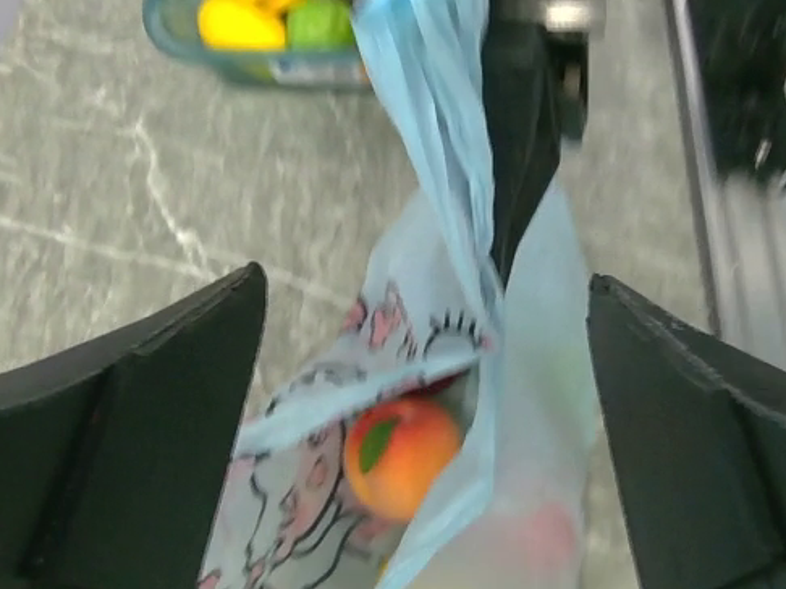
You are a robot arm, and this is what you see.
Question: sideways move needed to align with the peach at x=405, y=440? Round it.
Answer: 1 in left, roughly.

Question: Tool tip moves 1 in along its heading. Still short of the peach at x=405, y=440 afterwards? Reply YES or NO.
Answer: YES

